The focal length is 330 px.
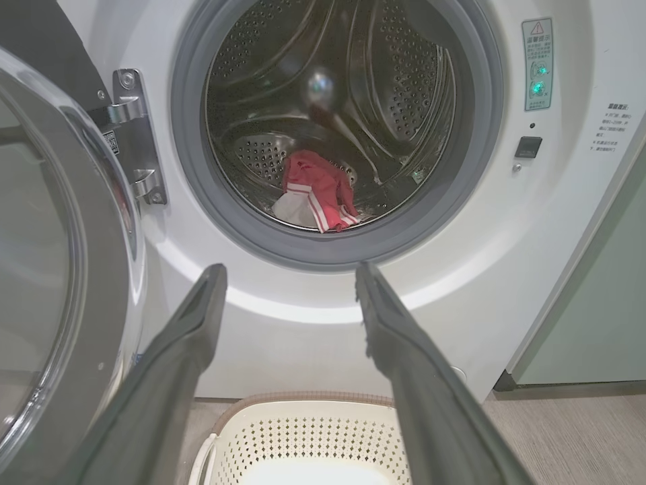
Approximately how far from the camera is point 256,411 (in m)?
0.463

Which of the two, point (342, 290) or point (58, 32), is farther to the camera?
point (342, 290)

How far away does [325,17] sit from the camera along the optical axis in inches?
20.58

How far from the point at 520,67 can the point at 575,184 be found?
140 millimetres

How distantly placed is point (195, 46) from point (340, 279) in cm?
31.2

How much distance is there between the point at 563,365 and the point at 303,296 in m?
0.444

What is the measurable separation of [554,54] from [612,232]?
23.3cm

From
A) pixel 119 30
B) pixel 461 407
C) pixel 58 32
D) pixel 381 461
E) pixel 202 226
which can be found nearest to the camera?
pixel 461 407

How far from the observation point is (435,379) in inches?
2.73

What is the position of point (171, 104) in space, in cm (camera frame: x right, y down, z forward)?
(-14.7, -13.4, 30.6)

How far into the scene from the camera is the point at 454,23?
275mm

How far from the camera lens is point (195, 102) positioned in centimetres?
30.7

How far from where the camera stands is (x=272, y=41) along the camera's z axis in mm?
538

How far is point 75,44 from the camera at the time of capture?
22.0 cm

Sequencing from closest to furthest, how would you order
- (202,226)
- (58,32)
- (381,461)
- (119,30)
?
(58,32), (119,30), (202,226), (381,461)

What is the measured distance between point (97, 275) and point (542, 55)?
43.2 centimetres

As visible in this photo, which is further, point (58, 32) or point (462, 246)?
point (462, 246)

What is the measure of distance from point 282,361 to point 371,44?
1.809ft

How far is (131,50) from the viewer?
276mm

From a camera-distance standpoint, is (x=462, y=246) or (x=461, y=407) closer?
(x=461, y=407)

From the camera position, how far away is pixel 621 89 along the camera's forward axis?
0.984 feet

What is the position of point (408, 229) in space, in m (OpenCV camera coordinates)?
(0.102, -0.016, 0.404)

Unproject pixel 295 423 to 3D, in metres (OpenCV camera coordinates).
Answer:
(-0.041, 0.267, 0.491)
